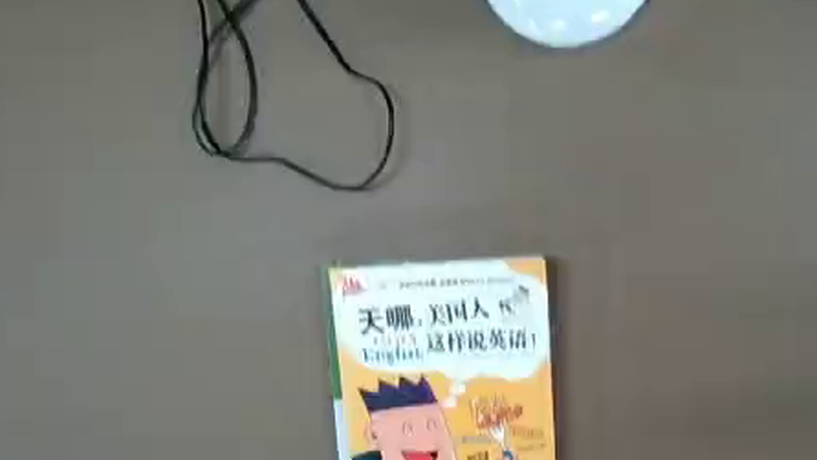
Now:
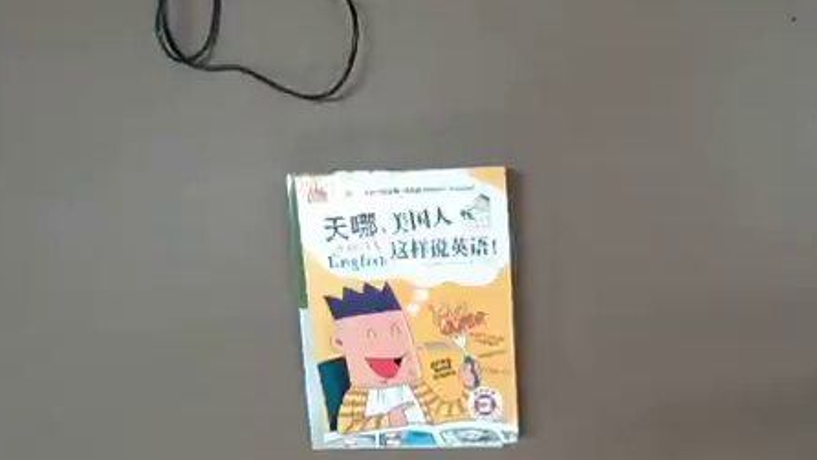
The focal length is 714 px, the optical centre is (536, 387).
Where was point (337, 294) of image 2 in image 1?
[372, 387]
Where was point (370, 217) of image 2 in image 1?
[406, 309]
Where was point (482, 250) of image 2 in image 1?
[521, 342]
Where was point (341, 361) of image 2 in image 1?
[376, 455]
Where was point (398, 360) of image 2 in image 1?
[434, 453]
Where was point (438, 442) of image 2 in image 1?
out of view
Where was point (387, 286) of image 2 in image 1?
[423, 379]
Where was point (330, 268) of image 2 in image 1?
[365, 361]
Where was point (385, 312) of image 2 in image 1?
[421, 405]
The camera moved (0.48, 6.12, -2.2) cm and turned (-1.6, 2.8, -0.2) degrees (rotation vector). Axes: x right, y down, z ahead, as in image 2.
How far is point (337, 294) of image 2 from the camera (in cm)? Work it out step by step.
Same point in image 1: (372, 387)
Lens distortion: small
With the camera's turn undone = (372, 387) rotated by (1.6, -2.8, 0.2) degrees = (335, 366)
Shift in y = 366 − 294 = 72 px
Pixels from centre = 366 − 387 = -21 px
Depth = (focal length × move down − pixels from centre × move ahead) ÷ shift = (714 × 6.12 − (-21) × (-2.2)) ÷ 72 = (4369.68 − 46.2) ÷ 72 = 4323.48 ÷ 72 = 60.0 cm
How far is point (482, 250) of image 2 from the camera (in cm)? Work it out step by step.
Same point in image 1: (521, 342)
Lens distortion: small
With the camera's turn undone = (521, 342) rotated by (1.6, -2.8, 0.2) degrees = (486, 322)
Shift in y = 322 − 250 = 72 px
Pixels from centre = 322 − 387 = -65 px
Depth = (focal length × move down − pixels from centre × move ahead) ÷ shift = (714 × 6.12 − (-65) × (-2.2)) ÷ 72 = (4369.68 − 143) ÷ 72 = 4226.68 ÷ 72 = 58.7 cm
